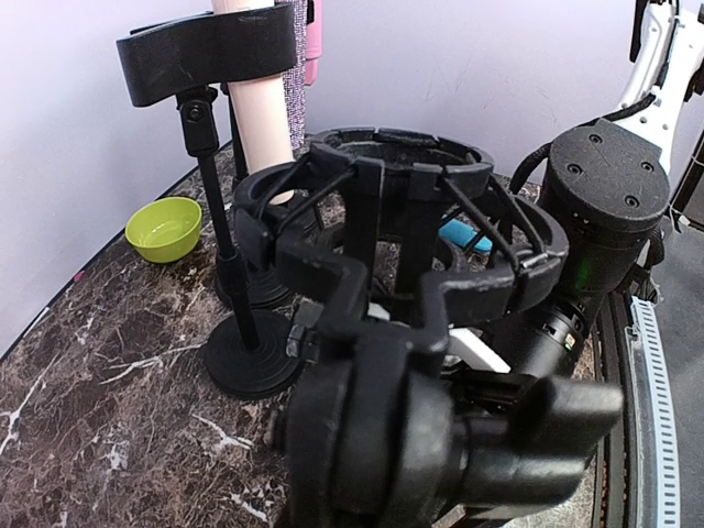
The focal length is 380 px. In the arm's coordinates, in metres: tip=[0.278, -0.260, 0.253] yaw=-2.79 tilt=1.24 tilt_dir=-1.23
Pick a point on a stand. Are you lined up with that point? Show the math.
Stand: pixel (374, 441)
Going straight down, the gripper lands at: (352, 465)
Error right in the image ≈ 0.002 m
Error up in the image ≈ -0.009 m, ignoring height (the point only appears above the landing spot because of the viewpoint)
Image right, in the arm's axes = (cos(yaw), sin(yaw)) = (cos(-2.79), sin(-2.79)) = (-0.939, -0.344)
Image up, in the arm's axes = (-sin(yaw), cos(yaw)) = (0.344, -0.939)
Move = error right · image right + error up · image up = 0.002 · (-0.939, -0.344) + (-0.009) · (0.344, -0.939) = (-0.005, 0.008) m
New position = tip + move = (0.278, -0.260) + (-0.005, 0.008) = (0.273, -0.252) m
Length of the move = √((-0.005)² + 0.008²) = 0.009 m
Lined up (within 0.02 m)? 0.009 < 0.02, so yes
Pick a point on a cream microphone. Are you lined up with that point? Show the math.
Cream microphone: pixel (259, 89)
Going straight down, the gripper lands at: (352, 465)
Error right in the image ≈ -0.052 m
Error up in the image ≈ 0.180 m
Image right, in the arm's axes = (cos(yaw), sin(yaw)) = (cos(-2.79), sin(-2.79)) = (-0.939, -0.344)
Image up, in the arm's axes = (-sin(yaw), cos(yaw)) = (0.344, -0.939)
Move = error right · image right + error up · image up = -0.052 · (-0.939, -0.344) + 0.180 · (0.344, -0.939) = (0.111, -0.151) m
New position = tip + move = (0.278, -0.260) + (0.111, -0.151) = (0.389, -0.411) m
Length of the move = √(0.111² + (-0.151)²) = 0.187 m
Lined up (within 0.02 m)? 0.187 ≥ 0.02, so no
